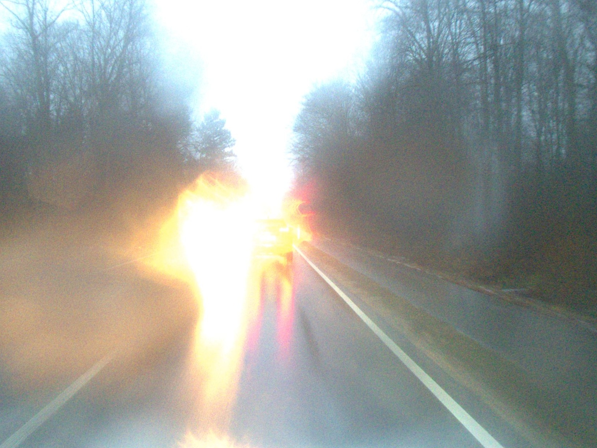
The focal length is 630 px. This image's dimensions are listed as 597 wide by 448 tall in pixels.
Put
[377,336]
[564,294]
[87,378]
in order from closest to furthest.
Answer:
[87,378], [377,336], [564,294]

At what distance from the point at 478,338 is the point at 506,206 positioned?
16.2m

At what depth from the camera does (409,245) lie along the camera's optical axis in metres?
38.4

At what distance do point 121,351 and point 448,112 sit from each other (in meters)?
27.1

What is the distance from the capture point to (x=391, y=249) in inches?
1669

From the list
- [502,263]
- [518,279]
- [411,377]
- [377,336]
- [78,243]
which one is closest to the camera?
[411,377]

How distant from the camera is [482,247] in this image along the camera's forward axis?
2518 centimetres

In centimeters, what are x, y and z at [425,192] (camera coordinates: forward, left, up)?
(4461, -900, 212)

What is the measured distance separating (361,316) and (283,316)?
1075 centimetres

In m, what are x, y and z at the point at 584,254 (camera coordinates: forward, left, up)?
(17.81, -8.02, -0.81)

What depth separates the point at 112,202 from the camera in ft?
178

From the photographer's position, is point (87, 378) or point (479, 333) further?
point (479, 333)

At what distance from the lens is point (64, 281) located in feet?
50.6

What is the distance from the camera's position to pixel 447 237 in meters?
40.6

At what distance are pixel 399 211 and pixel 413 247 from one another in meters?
6.89

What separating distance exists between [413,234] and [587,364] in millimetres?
34933

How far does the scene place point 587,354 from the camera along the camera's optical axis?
7880 millimetres

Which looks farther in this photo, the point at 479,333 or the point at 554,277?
the point at 554,277

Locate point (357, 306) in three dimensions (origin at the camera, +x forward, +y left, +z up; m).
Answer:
(11.22, -1.05, -1.40)

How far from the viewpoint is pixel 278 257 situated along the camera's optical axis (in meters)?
20.9

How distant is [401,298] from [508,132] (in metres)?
20.1

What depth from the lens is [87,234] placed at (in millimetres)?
40290

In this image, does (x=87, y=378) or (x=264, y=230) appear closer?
(x=87, y=378)
